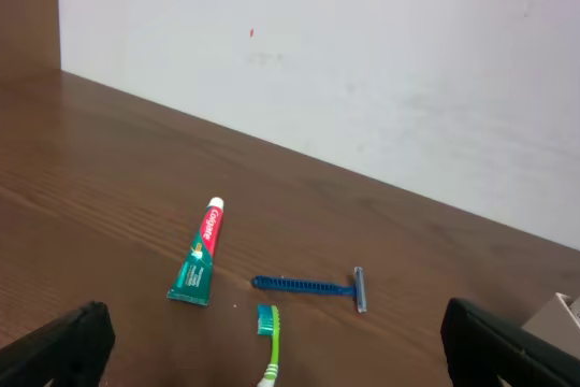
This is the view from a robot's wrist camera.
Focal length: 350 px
If the image were cropped to keep only x >= width / 2, would the toothpaste tube be cut out?
Answer: Yes.
Sharing only one half of the picture, left or right, which half would mostly leave out the toothpaste tube?
Answer: Right.
